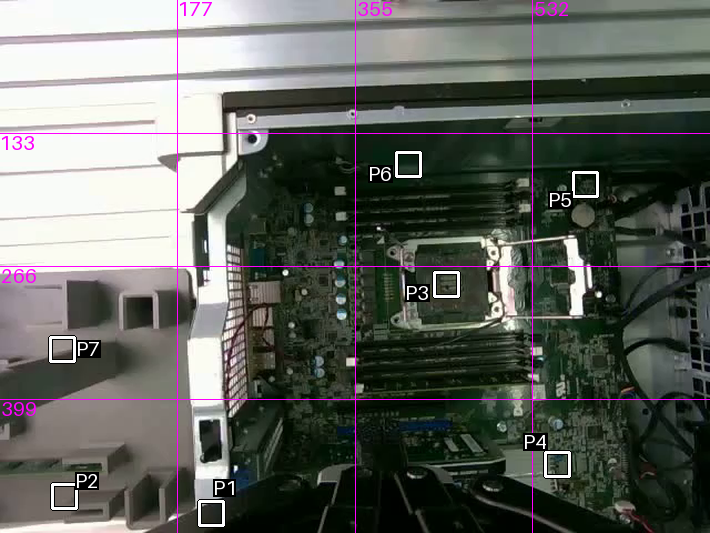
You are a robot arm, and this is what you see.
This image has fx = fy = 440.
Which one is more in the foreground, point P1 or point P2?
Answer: point P1
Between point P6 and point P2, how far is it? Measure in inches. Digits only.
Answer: 15.5
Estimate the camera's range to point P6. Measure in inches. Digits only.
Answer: 13.2
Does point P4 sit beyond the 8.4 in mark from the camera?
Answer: Yes
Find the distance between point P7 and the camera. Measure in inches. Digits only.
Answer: 14.5
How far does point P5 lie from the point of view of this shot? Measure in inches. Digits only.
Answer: 14.6
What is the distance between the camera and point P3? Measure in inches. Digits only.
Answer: 14.3
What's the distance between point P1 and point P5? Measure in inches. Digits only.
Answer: 15.0
